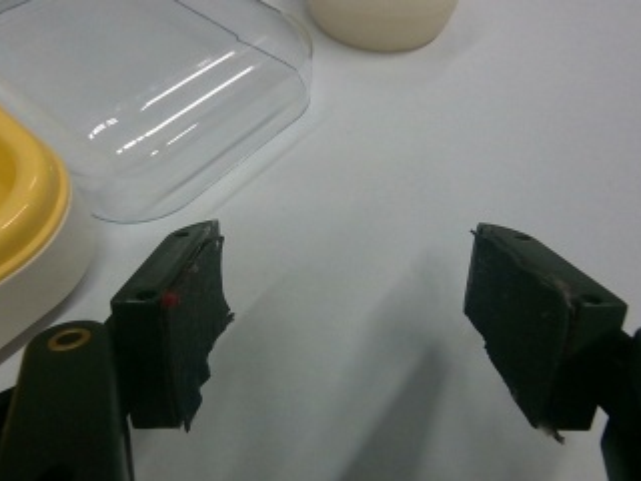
Looking at this photo, what's the depth of the lid at pixel x=131, y=95?
15.7 centimeters.
the depth at point x=323, y=345?
11.4 centimeters.
Between point x=541, y=437 and the lid at pixel x=131, y=95, how far is it?
16.7 centimeters.
Tell me the distance from the viewpoint to point x=167, y=447.
9.7 centimeters.
is the camera less than 6 centimeters away from point x=447, y=435
(yes/no)
No.
Tell me if point x=541, y=437 is nearer to the camera than 22 centimeters. (yes/no)
Yes.
Please verify whether the lens is less than 30 centimeters from point x=383, y=303. (yes/no)
Yes.
